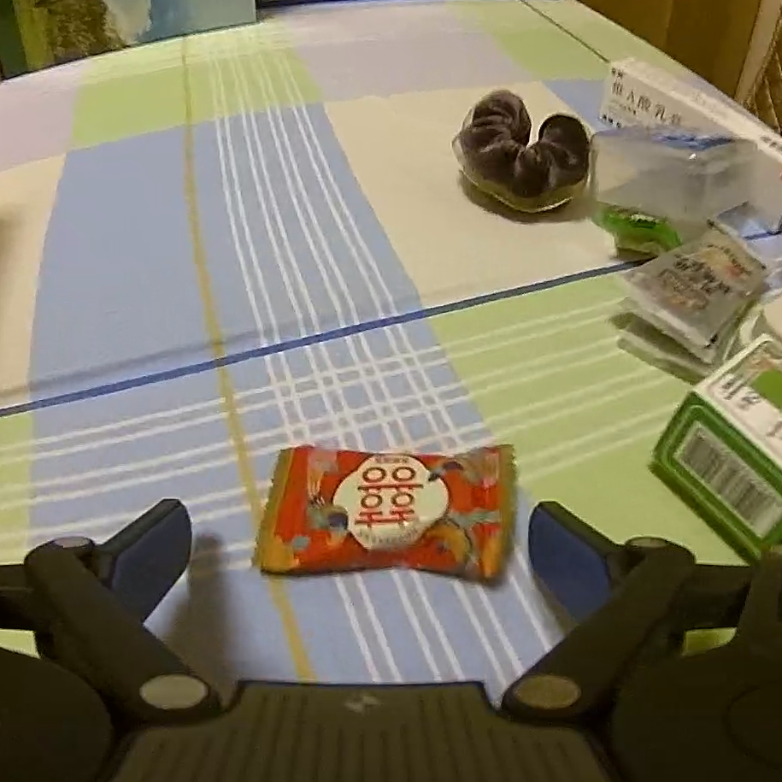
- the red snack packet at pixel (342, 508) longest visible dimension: 6.7 centimetres.
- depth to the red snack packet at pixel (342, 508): 16.3 centimetres.
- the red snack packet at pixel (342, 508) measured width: 3.0 centimetres.
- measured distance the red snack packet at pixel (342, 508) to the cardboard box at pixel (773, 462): 11.7 centimetres.
